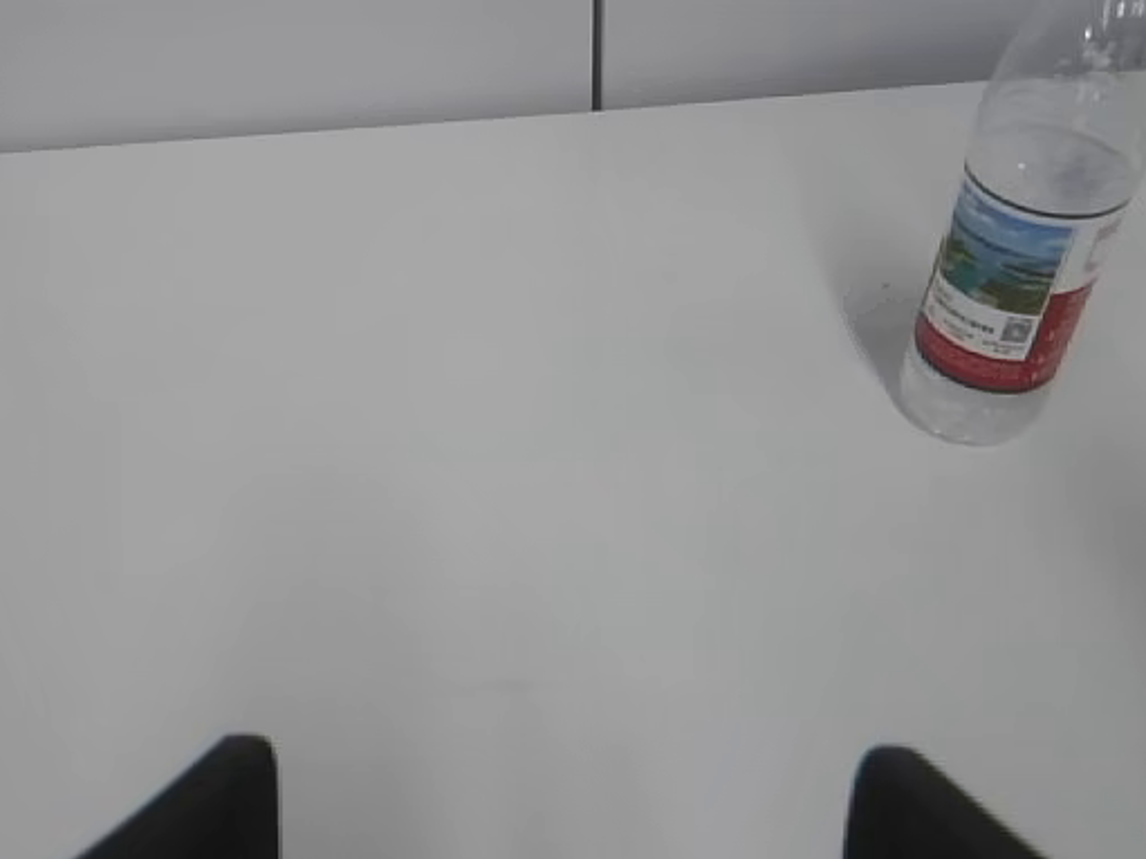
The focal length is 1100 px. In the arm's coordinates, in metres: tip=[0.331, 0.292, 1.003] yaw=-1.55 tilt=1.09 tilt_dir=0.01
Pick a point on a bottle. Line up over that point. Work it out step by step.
Bottle: pixel (1019, 247)
Spot straight below the gripper: below the image
Error right in the image ≈ 0.175 m
Error up in the image ≈ 0.303 m
Image right, in the arm's axes = (cos(yaw), sin(yaw)) = (cos(-1.55), sin(-1.55)) = (0.021, -1.000)
Image up, in the arm's axes = (-sin(yaw), cos(yaw)) = (1.000, 0.021)
Move = error right × image right + error up × image up = 0.175 × (0.021, -1.000) + 0.303 × (1.000, 0.021) = (0.307, -0.169) m
Goal = tip + move = (0.331, 0.292) + (0.307, -0.169) = (0.638, 0.123) m
Distance to move = √(0.307² + (-0.169)²) = 0.350 m
Lined up already (within 0.02 m)? 0.350 ≥ 0.02, so no
